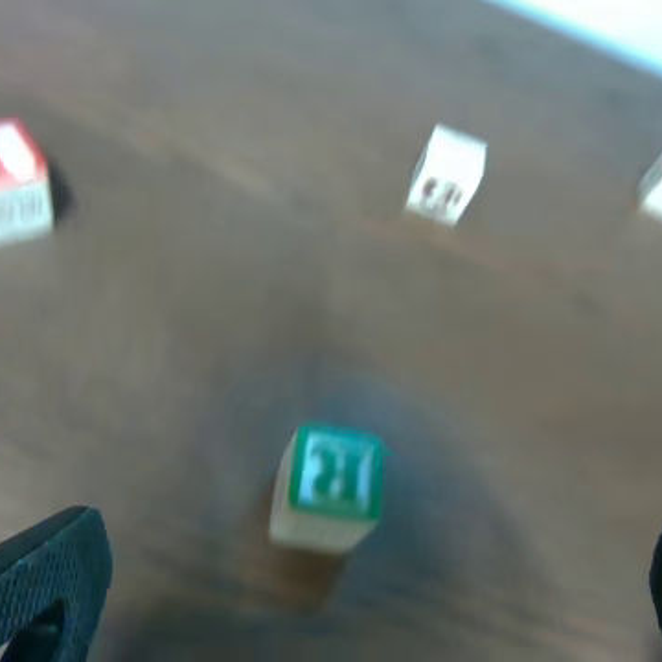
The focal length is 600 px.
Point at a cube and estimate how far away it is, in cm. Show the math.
Position in the image: (451, 166)
Opposite edges: (418, 164), (476, 187)
Size in the image = sqrt((476 - 418)^2 + (187 - 164)^2) = 62 px
True size: about 3.2 cm
Distance = focal length * true size / size in the image = 600 * 3.2 / 62 = 31.0 cm
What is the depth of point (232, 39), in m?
0.362
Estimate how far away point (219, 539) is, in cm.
19.8
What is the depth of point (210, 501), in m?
0.204
